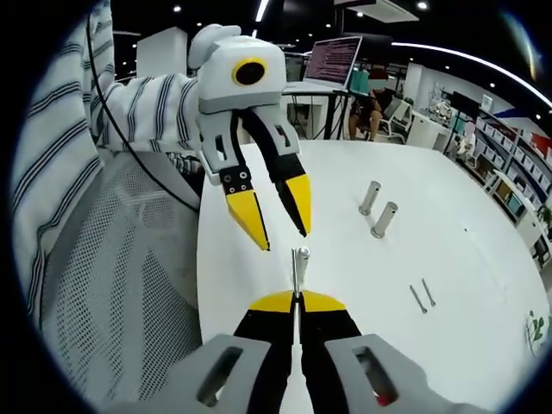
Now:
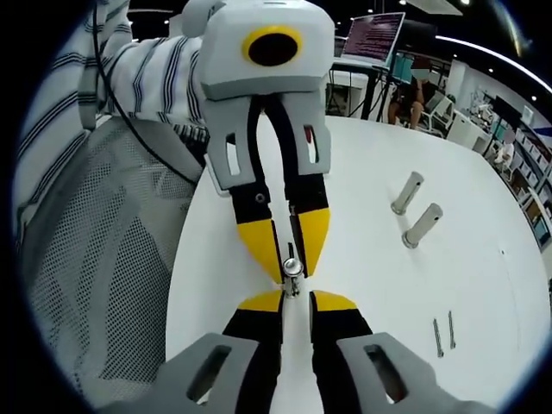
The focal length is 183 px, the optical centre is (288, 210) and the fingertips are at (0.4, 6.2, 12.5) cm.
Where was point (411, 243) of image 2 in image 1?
[379, 234]
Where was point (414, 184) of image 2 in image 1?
[374, 190]
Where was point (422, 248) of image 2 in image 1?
[388, 236]
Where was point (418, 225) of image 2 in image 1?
[381, 220]
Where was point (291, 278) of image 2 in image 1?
[303, 260]
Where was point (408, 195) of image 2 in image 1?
[370, 199]
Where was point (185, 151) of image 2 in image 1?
[184, 181]
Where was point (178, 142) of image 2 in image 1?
[177, 173]
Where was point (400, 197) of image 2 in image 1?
[365, 202]
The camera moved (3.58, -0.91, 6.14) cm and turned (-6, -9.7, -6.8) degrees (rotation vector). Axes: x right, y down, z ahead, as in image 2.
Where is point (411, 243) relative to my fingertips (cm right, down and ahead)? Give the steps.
In image 1: (379, 234)
Lens distortion: too large to triangulate
Estimated depth ~ 18.9 cm
Right of the camera ~ 15.5 cm
Down from the camera ~ 4.1 cm
From the fingertips = (right, down, depth) - fingertips = (15.5, 4.1, 18.9) - (0.4, 6.2, 12.5) = (15.1, -2.1, 6.4) cm
If I closed now, would that point be between the fingertips? no
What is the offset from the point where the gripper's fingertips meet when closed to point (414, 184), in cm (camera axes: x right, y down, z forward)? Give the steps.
In image 1: (374, 190)
Lens distortion: too large to triangulate
Estimated depth ~ 18.9 cm
Right of the camera ~ 15.9 cm
Down from the camera ~ -3.4 cm
From the fingertips = (right, down, depth) - fingertips = (15.9, -3.4, 18.9) - (0.4, 6.2, 12.5) = (15.5, -9.6, 6.4) cm
If I closed now, would that point be between the fingertips? no
